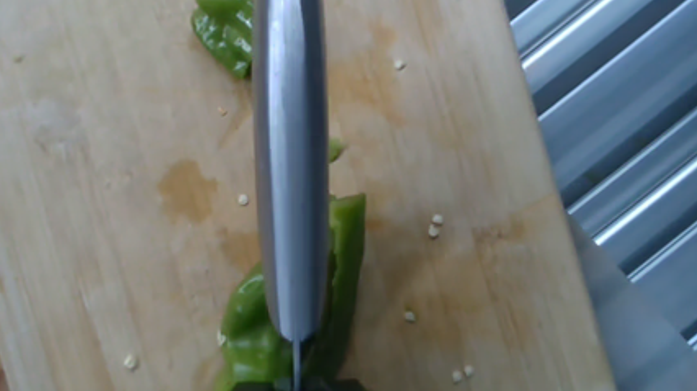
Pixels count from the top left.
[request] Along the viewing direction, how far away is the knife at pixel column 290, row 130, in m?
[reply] 0.146 m
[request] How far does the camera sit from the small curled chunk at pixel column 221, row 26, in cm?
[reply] 28.4 cm
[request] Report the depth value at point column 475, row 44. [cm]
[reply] 30.3 cm
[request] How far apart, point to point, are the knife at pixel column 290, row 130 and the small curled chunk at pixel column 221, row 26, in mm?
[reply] 153 mm
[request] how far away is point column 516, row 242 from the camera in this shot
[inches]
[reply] 12.0 in
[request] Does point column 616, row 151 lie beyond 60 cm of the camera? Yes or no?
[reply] No
